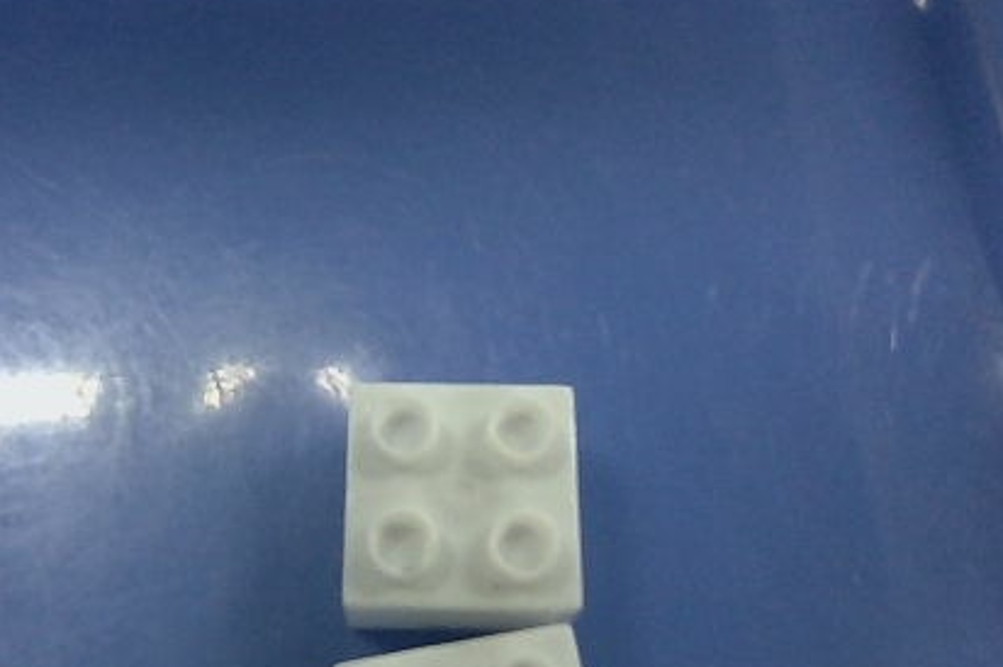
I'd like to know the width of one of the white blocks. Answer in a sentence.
It's about 3.1 centimeters across.
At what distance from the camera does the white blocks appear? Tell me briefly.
Maybe 15.0 centimeters.
